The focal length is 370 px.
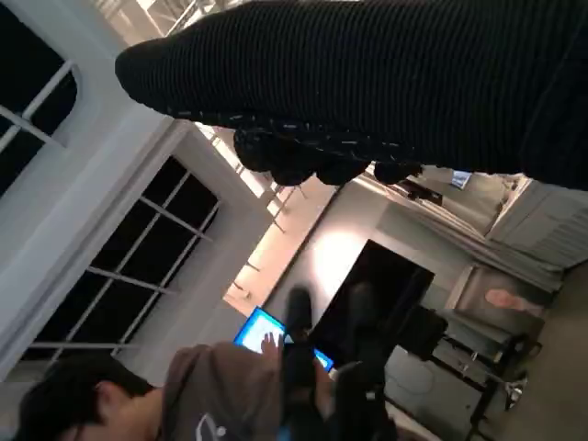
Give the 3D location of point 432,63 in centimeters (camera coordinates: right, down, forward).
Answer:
(2.2, -2.4, 5.8)

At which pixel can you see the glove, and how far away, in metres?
[386, 83], 0.061 metres

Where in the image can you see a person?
(185, 396)

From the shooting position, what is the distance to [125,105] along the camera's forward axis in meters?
1.013

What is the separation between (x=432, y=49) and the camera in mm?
58

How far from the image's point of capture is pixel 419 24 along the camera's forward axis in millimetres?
58

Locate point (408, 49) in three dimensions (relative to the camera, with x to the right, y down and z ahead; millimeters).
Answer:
(18, -27, 59)

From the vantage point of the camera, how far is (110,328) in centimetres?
130.0

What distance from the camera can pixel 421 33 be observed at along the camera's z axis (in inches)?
2.30

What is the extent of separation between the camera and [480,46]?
0.181 ft

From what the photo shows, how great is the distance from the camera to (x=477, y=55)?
2.18 inches

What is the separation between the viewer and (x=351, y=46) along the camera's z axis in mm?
62
